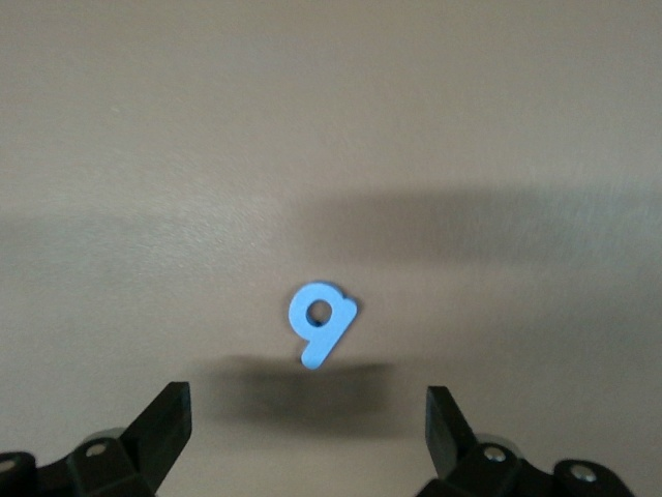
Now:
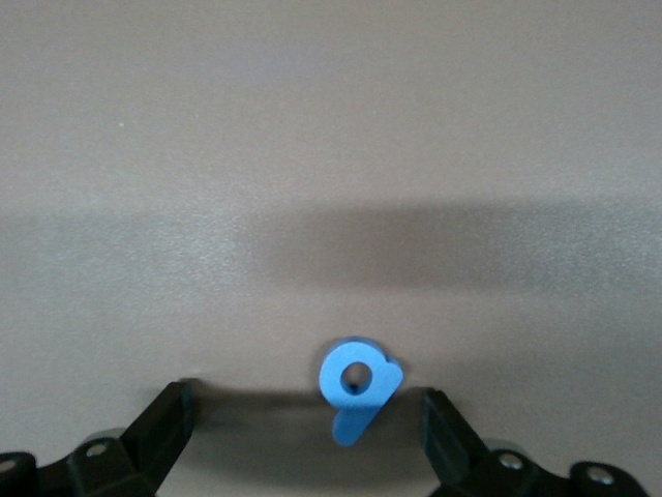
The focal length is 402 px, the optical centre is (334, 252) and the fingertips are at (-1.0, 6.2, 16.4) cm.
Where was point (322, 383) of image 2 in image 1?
[291, 319]
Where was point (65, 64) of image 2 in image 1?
[60, 60]
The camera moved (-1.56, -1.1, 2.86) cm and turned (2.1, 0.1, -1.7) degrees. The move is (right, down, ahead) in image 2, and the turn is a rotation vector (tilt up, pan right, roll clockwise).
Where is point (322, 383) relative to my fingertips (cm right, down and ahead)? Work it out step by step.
In image 1: (291, 319)
Lens distortion: small
With the camera's turn undone = (291, 319) rotated by (-2.1, -0.1, 1.7) degrees = (288, 333)
Shift in y = 333 - 383 = -50 px
Pixels from centre = 333 - 252 = 81 px
Depth = (focal length * move down - pixels from centre * move ahead) / shift = (402 * (-1.1) - 81 * 2.86) / (-50) = (-442.2 - 231.66) / (-50) = -673.86 / (-50) = 13.5 cm
Right of the camera = (x - centre x) * depth / focal length = (322 - 334) * 13.5 / 402 = -0.4 cm
Down from the camera = (y - centre y) * depth / focal length = (383 - 252) * 13.5 / 402 = 4.4 cm
Offset = (right, down, depth) - fingertips = (-0.4, 4.4, 13.5) - (-1.0, 6.2, 16.4) = (0.6, -1.8, -2.9) cm
Between the fingers? no
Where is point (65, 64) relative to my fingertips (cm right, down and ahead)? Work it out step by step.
In image 1: (60, 60)
Lens distortion: small
With the camera's turn undone = (60, 60) rotated by (-2.1, -0.1, 1.7) degrees = (69, 70)
Shift in y = 70 - 64 = 6 px, too small to triangulate
Estimated depth ~ 14.5 cm
Right of the camera ~ -9.8 cm
Down from the camera ~ -6.9 cm
Offset = (right, down, depth) - fingertips = (-9.8, -6.9, 14.5) - (-1.0, 6.2, 16.4) = (-8.8, -13.1, -1.9) cm
Between the fingers? no
